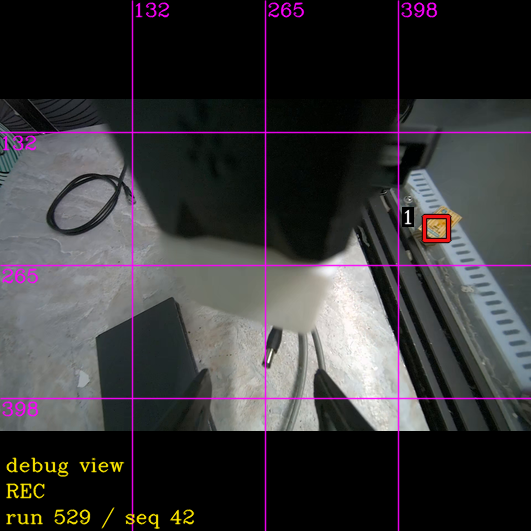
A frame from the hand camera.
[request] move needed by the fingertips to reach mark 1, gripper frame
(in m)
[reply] 0.241 m to the right, 0.022 m up and 0.185 m forward
